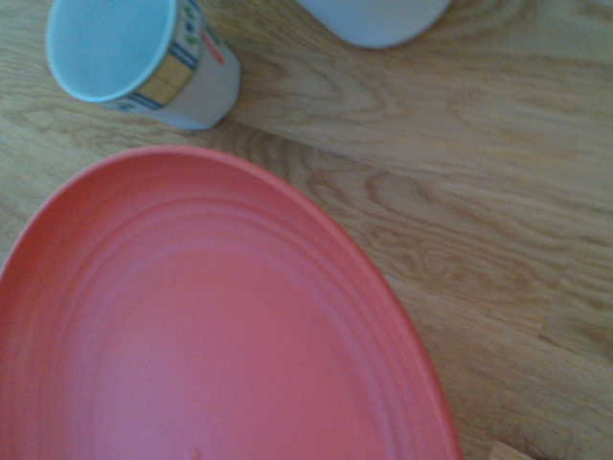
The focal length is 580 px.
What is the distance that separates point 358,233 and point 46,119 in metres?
0.244

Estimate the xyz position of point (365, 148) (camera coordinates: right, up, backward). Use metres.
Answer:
(0.030, 0.040, -0.305)

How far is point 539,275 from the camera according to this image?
0.865 feet

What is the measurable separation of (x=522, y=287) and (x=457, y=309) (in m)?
0.031

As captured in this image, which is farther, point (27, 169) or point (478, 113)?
point (27, 169)

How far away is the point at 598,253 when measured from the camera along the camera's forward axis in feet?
0.839

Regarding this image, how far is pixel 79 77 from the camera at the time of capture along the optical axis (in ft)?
0.977

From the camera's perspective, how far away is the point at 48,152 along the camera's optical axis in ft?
1.307

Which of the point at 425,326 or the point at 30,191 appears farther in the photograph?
the point at 30,191

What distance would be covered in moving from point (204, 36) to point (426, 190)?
137mm

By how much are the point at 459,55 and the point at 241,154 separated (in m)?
0.129

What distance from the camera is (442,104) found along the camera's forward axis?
293mm

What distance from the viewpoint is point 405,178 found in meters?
0.295

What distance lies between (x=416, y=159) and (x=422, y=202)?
23mm

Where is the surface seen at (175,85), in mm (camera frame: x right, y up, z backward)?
(-65, 69, -290)

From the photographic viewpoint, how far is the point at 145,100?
28.6cm

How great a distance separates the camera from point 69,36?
30.1cm

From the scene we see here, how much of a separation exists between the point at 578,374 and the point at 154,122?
0.273 meters

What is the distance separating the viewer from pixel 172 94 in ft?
0.962

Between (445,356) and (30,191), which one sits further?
(30,191)

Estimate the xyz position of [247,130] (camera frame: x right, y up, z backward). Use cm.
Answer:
(-3.5, 5.4, -33.6)
